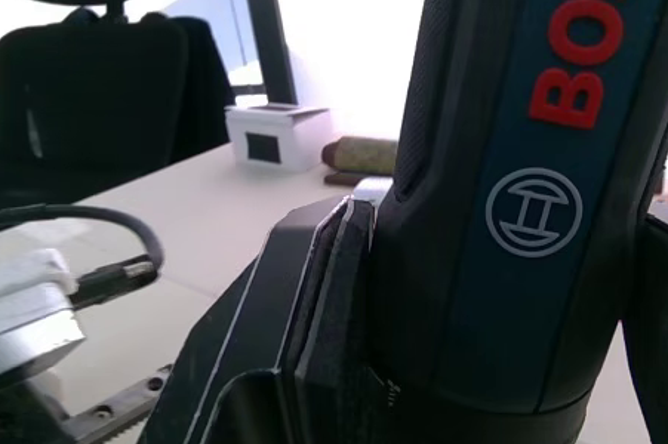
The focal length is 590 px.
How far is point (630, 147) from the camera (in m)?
0.07
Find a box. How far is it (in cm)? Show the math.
Pixel: (274, 135)
Opposite edges: (280, 104), (280, 167)
Apparent size = 167 - 104 = 63 px
Physical size ≈ 8.3 cm
Depth = focal length · physical size / apparent size = 590 · 8.3 / 63 = 77.7 cm
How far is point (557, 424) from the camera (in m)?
0.08
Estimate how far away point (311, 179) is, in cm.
72.3
